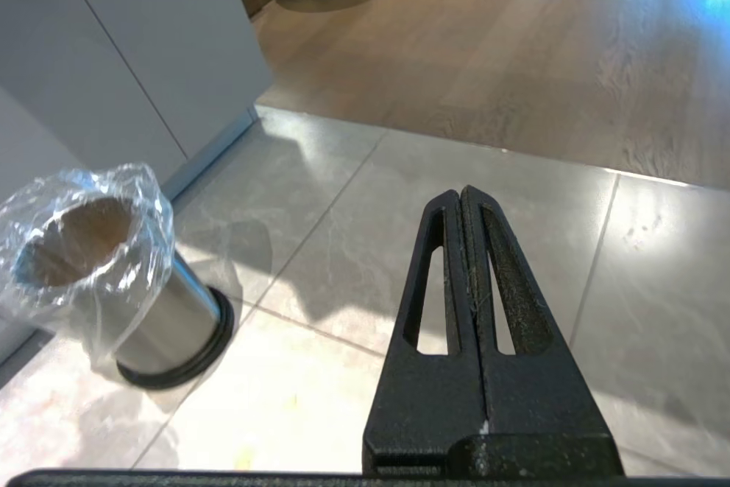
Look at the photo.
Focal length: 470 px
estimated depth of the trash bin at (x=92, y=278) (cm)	64
